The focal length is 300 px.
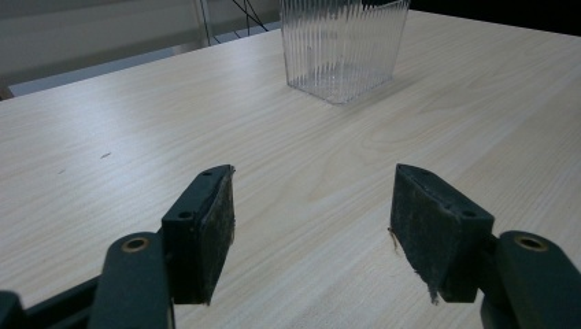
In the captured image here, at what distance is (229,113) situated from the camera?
0.299 m

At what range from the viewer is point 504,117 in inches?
10.78

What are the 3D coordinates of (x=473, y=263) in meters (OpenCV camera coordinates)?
(0.044, 0.024, 0.070)

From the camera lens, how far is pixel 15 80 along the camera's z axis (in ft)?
3.575

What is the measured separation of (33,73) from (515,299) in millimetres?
1501

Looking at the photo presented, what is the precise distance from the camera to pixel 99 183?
223 millimetres

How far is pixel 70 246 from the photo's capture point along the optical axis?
178 mm

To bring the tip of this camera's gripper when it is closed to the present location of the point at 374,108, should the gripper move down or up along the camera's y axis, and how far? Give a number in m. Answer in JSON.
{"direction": "up", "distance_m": 0.063}

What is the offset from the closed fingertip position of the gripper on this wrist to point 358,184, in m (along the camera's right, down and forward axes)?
(0.038, 0.006, 0.097)

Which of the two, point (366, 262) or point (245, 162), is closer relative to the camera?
point (366, 262)

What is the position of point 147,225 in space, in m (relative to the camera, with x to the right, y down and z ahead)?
(-0.091, 0.039, 0.188)

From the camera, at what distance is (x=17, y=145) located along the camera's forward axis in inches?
10.57

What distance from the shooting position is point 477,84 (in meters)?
0.328

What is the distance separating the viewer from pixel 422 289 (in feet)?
0.487

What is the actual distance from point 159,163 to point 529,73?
0.415 m

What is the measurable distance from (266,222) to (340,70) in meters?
0.160

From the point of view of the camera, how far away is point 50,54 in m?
1.109

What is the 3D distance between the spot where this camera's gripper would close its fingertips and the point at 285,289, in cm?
6.9

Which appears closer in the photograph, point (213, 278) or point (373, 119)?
point (213, 278)

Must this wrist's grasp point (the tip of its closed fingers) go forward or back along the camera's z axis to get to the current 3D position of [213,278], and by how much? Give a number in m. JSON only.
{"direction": "back", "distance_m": 0.035}

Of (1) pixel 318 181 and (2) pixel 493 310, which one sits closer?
(2) pixel 493 310

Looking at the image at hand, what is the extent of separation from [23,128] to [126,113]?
0.097 m

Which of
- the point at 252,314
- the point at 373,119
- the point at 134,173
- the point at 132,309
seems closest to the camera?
the point at 132,309

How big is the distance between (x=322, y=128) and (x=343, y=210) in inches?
3.95

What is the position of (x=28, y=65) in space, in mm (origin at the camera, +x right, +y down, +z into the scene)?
(-968, -367, 1089)

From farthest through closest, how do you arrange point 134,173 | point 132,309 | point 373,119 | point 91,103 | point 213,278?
1. point 91,103
2. point 373,119
3. point 134,173
4. point 213,278
5. point 132,309

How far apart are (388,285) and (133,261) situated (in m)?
0.129
